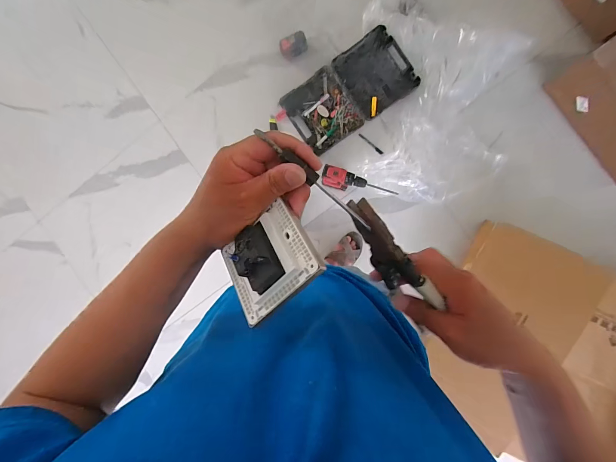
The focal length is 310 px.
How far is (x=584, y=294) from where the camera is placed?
1.092 meters

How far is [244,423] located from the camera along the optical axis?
0.198 m

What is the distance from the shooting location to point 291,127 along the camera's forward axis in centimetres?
132.6

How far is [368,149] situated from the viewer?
1.333 meters

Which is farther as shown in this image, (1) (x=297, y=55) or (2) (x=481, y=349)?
(1) (x=297, y=55)

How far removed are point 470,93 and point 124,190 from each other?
164.1 centimetres

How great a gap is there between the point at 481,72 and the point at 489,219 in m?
0.615

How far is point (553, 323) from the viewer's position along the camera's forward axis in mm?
1186

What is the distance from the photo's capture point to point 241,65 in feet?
4.539

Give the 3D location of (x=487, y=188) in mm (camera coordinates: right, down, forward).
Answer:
(768, -181, 1307)

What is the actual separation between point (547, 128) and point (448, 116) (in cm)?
39.0

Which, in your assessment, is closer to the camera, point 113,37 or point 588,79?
point 588,79

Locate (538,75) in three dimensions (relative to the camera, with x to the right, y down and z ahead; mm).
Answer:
(989, -664, 1309)

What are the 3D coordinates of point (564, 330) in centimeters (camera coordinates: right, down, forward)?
(97.1, 37.7, 115.6)

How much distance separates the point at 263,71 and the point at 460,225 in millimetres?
1097

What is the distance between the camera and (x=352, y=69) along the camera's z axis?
1335 millimetres

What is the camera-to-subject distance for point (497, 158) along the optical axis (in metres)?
1.308

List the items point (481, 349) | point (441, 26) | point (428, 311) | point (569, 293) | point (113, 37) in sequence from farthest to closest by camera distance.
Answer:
point (113, 37)
point (441, 26)
point (569, 293)
point (428, 311)
point (481, 349)

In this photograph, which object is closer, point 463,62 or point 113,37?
point 463,62

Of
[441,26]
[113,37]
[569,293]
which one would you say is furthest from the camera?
[113,37]

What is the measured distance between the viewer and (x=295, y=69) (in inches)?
52.70

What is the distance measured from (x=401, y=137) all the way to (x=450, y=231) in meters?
0.450
